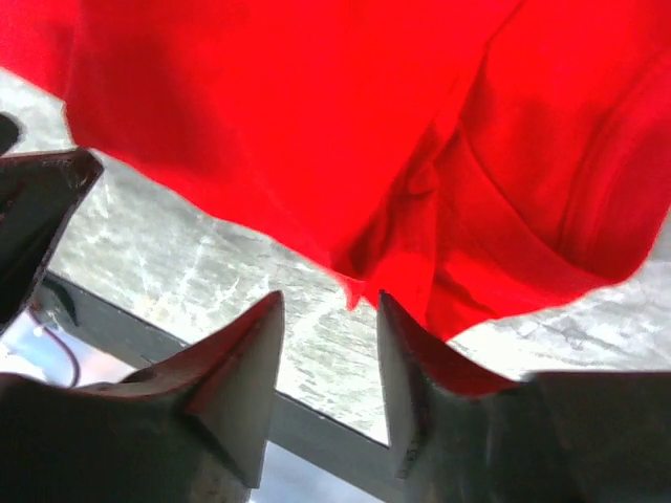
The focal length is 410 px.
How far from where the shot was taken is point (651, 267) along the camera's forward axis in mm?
141

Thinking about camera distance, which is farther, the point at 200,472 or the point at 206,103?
the point at 206,103

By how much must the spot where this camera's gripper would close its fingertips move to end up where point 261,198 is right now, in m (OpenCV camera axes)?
(-0.028, -0.039, 0.015)

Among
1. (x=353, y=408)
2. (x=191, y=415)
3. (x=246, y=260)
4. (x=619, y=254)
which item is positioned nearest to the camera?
(x=191, y=415)

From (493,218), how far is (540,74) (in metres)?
0.05

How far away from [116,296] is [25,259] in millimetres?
224

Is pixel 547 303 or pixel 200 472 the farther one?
pixel 547 303

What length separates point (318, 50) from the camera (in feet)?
0.41

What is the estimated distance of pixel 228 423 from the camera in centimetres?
7.8

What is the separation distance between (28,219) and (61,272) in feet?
0.92

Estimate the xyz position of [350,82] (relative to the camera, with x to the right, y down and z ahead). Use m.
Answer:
(0.002, -0.050, 0.124)

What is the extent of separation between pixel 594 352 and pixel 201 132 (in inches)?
7.34

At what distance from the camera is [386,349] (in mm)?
110

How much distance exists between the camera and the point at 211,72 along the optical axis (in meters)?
0.14

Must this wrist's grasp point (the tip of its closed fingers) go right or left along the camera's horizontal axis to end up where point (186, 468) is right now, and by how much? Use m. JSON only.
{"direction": "left", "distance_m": 0.019}

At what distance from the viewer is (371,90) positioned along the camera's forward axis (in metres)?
0.12

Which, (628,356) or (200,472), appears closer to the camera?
(200,472)

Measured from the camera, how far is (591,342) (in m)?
0.17

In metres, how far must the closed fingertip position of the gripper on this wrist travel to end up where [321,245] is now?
0.02

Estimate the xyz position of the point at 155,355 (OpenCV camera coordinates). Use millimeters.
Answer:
(-192, 108, 418)

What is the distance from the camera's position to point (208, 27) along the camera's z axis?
0.14m

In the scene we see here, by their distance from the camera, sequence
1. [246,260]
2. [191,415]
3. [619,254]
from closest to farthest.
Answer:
[191,415] < [619,254] < [246,260]

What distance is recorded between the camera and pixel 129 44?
151 millimetres

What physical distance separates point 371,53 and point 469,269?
0.09 metres

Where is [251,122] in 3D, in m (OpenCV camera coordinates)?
(-0.033, -0.045, 0.145)

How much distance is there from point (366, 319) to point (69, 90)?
0.18 m

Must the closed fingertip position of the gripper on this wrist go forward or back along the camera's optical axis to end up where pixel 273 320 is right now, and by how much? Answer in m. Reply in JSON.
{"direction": "back", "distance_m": 0.029}
